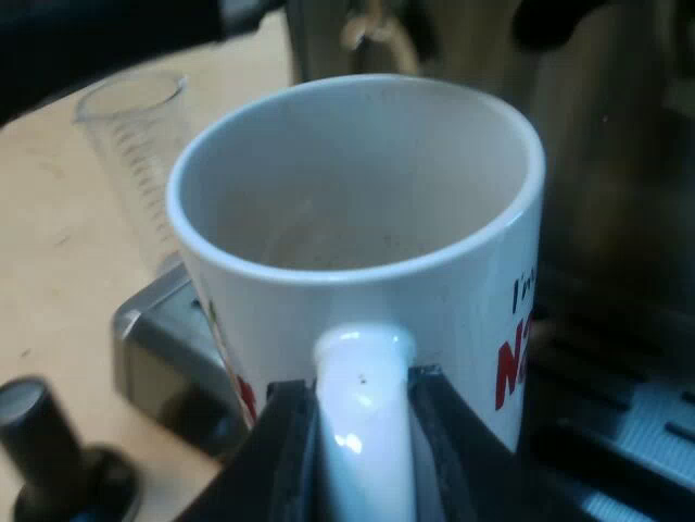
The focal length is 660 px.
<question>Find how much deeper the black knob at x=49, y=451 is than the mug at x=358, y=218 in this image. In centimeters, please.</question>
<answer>5.5 cm</answer>
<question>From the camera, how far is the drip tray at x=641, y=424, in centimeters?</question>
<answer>22.7 cm</answer>
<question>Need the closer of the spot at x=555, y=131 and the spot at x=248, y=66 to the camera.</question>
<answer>the spot at x=555, y=131</answer>
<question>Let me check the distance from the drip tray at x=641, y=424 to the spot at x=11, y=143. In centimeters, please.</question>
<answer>54.3 cm</answer>
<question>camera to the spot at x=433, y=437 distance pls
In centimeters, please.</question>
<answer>9.1 cm</answer>
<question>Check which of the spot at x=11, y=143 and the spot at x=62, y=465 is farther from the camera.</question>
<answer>the spot at x=11, y=143</answer>
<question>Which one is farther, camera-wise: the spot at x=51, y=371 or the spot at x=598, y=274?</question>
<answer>the spot at x=51, y=371</answer>
